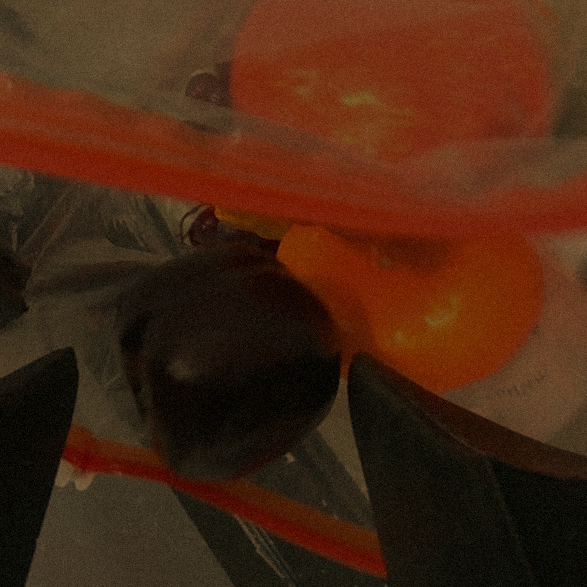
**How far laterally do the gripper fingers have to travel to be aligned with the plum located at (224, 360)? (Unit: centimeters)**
right by 0.5

